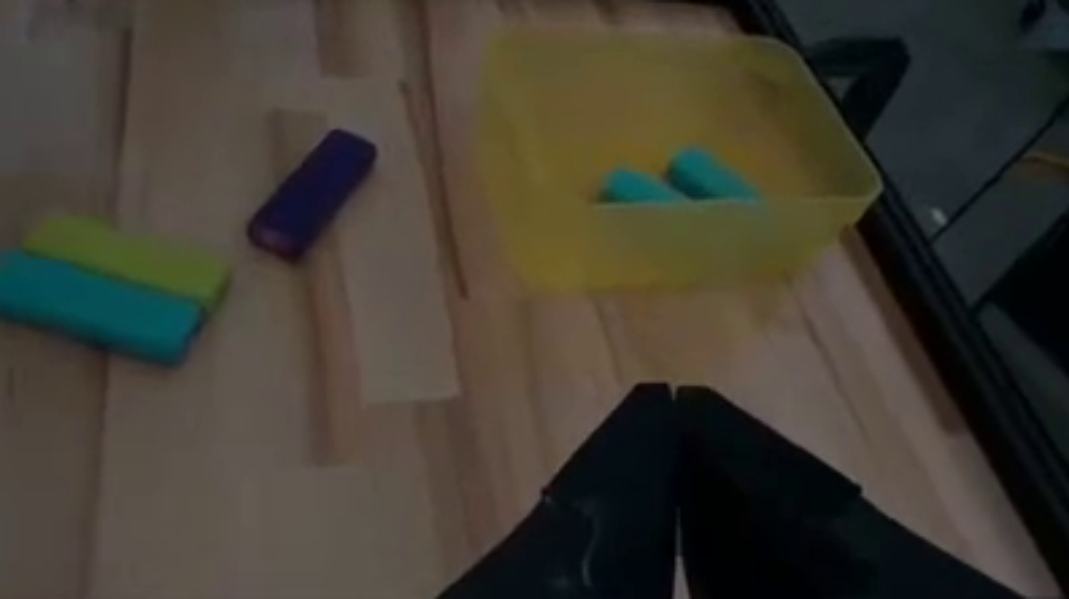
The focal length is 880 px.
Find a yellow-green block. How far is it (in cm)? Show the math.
Location: (147, 260)
Endpoints: (39, 227), (224, 285)
Size in pixels = √((224 - 39)² + (285 - 227)²) = 194 px
Actual size ≈ 7.5 cm
Depth = focal length · actual size / size in pixels = 880 · 7.5 / 194 = 34.0 cm
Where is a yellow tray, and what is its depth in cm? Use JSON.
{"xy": [597, 98], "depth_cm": 48.9}
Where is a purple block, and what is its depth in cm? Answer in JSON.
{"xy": [309, 198], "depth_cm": 39.5}
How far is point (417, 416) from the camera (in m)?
0.355
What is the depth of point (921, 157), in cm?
208.6
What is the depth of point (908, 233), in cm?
49.1
